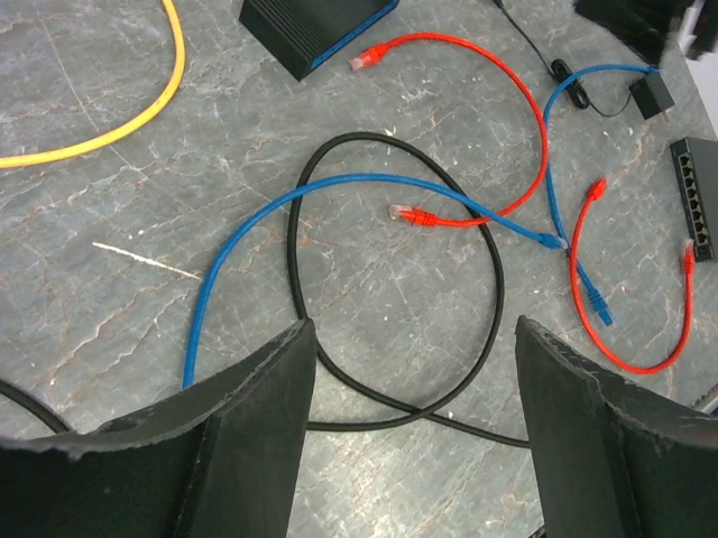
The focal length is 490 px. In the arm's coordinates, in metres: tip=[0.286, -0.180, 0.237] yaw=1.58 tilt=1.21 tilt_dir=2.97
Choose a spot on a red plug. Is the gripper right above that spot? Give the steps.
Red plug: at (377, 50)
Spot straight below the gripper: (279, 377)
Error right in the picture ~ 0.057 m
Error up in the picture ~ 0.282 m
Picture right, in the arm's axes = (cos(yaw), sin(yaw)) = (cos(1.58), sin(1.58)) = (-0.009, 1.000)
Picture up, in the arm's axes = (-sin(yaw), cos(yaw)) = (-1.000, -0.009)
Move = error right * picture right + error up * picture up = 0.057 * (-0.009, 1.000) + 0.282 * (-1.000, -0.009) = (-0.283, 0.054) m
Goal = tip + move = (0.286, -0.180) + (-0.283, 0.054) = (0.003, -0.126) m
Distance to move = sqrt((-0.283)**2 + 0.054**2) = 0.288 m
Lined up (within 0.02 m)? 0.288 >= 0.02, so no
